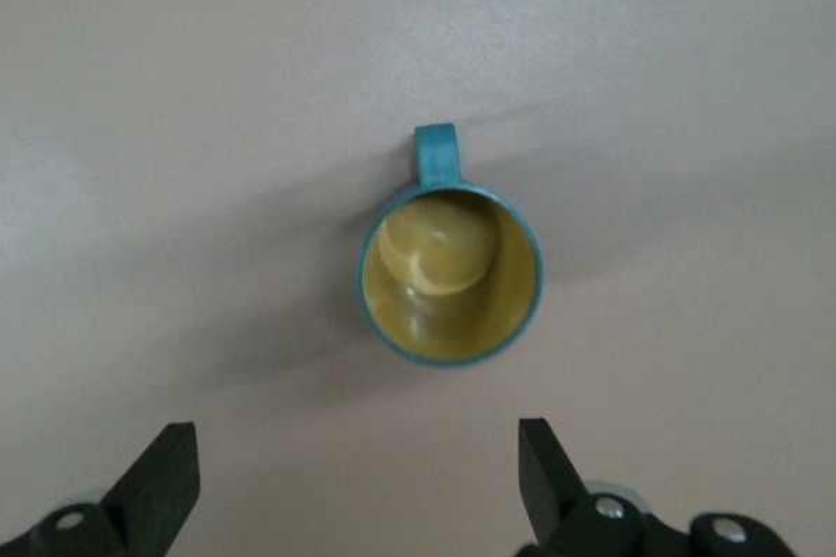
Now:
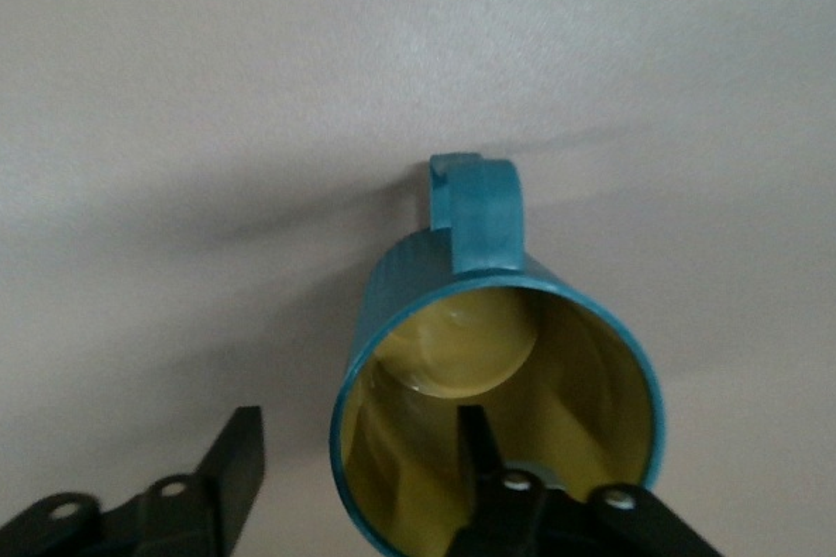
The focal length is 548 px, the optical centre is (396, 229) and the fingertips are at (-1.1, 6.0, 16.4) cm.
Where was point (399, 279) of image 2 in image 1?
[392, 200]
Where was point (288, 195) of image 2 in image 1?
[324, 160]
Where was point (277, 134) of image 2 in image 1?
[314, 121]
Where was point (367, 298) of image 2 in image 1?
[378, 219]
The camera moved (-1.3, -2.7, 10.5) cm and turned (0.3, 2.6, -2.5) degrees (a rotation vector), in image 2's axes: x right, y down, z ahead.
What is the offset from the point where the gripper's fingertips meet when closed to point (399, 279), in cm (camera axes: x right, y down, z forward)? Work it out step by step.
In image 1: (392, 200)
Lens distortion: small
With the camera's turn undone = (392, 200) rotated by (-0.3, -2.6, 2.5) degrees = (368, 202)
Disparity in y = 202 - 279 = -77 px
Pixels from centre = 202 - 229 = -27 px
Depth = (focal length × move down - pixels from centre × move ahead) / disparity = (548 × (-2.7) - (-27) × 10.5) / (-77) = (-1479.6 - (-283.5)) / (-77) = -1196.1 / (-77) = 15.5 cm
Right of the camera = (x - centre x) × depth / focal length = (399 - 396) × 15.5 / 548 = 0.1 cm
Down from the camera = (y - centre y) × depth / focal length = (279 - 229) × 15.5 / 548 = 1.4 cm
From the fingertips = (right, down, depth) - fingertips = (0.1, 1.4, 15.5) - (-1.1, 6.0, 16.4) = (1.2, -4.6, -0.9) cm
Is that point where the fingertips would close? no
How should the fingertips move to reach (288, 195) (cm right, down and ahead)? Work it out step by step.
In image 1: (324, 160)
Lens distortion: small
With the camera's turn undone = (324, 160) rotated by (-0.3, -2.6, 2.5) degrees = (302, 159)
Disparity in y = 159 - 195 = -36 px
Pixels from centre = 159 - 229 = -70 px
Depth = (focal length × move down - pixels from centre × move ahead) / disparity = (548 × (-2.7) - (-70) × 10.5) / (-36) = (-1479.6 - (-735)) / (-36) = -744.6 / (-36) = 20.7 cm
Right of the camera = (x - centre x) × depth / focal length = (288 - 396) × 20.7 / 548 = -4.1 cm
Down from the camera = (y - centre y) × depth / focal length = (195 - 229) × 20.7 / 548 = -1.3 cm
From the fingertips = (right, down, depth) - fingertips = (-4.1, -1.3, 20.7) - (-1.1, 6.0, 16.4) = (-3.0, -7.3, 4.3) cm
Is that point where the fingertips would close? no
